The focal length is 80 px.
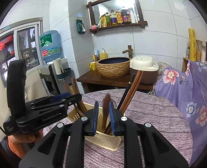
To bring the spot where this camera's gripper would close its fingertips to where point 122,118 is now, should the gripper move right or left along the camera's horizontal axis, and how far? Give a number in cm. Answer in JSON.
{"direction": "right", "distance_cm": 1.9}

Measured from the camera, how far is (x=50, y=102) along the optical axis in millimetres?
151

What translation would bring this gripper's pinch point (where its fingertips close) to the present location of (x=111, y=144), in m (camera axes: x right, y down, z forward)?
(0.019, 0.122, 0.033)

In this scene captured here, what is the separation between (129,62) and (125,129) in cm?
69.3

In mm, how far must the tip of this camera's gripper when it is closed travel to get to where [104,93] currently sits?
407

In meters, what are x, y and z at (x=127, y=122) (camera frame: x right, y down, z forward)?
(0.024, 0.040, 0.072)

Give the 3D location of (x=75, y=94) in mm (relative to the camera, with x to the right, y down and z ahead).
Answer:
(-59, 24, 160)

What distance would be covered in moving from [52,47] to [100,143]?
0.983m

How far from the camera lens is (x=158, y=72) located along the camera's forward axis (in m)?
0.483

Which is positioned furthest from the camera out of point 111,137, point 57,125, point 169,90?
point 169,90

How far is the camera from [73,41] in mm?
774

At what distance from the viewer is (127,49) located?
83.5cm

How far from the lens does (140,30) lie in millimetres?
726

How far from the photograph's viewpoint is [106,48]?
1.037m

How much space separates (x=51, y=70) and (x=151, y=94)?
100.6 centimetres

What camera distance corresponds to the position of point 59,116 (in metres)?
0.090

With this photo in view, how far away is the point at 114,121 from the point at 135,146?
0.038m

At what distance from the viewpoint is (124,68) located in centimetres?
68.3

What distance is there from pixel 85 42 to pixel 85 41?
14mm

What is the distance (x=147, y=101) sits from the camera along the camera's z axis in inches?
15.54

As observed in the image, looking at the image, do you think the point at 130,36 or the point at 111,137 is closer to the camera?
the point at 111,137

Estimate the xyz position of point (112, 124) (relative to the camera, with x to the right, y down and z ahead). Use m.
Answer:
(0.009, 0.043, 0.076)

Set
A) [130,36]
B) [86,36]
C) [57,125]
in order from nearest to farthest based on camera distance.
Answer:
1. [57,125]
2. [130,36]
3. [86,36]

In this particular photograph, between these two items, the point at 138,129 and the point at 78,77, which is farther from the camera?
the point at 78,77

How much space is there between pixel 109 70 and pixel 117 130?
2.112 ft

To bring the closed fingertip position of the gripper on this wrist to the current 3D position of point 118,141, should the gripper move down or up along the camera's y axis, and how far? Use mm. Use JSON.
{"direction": "down", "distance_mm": 144}
